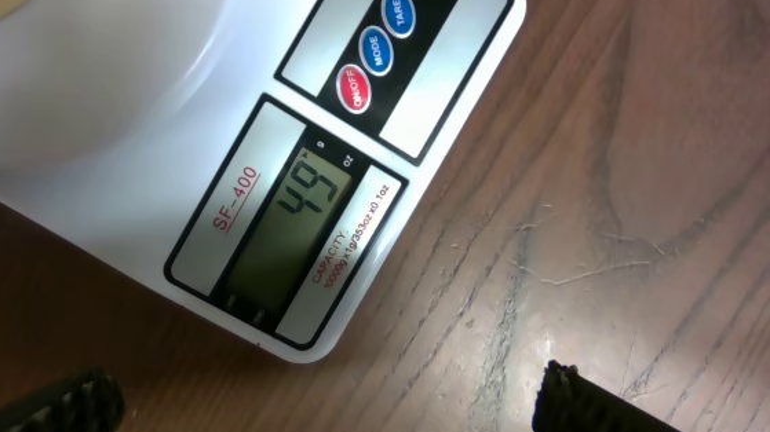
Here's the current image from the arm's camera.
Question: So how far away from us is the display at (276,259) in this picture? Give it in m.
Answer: 0.148 meters.

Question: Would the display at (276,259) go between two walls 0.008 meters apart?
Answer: No.

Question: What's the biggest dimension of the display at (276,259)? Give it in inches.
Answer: 2.1 inches.

